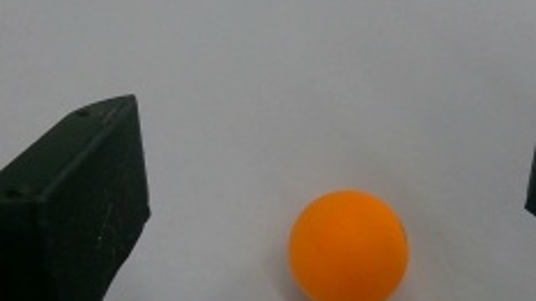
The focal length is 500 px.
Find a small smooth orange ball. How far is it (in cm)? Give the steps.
Pixel: (348, 242)
Opposite edges: (291, 251), (408, 251)
Size in the image = 408 − 291 = 117 px
Real size ≈ 3.8 cm
Depth = focal length × real size / size in the image = 500 × 3.8 / 117 = 16.2 cm
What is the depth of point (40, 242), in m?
0.068
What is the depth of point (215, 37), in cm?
23.4
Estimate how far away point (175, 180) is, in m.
0.202
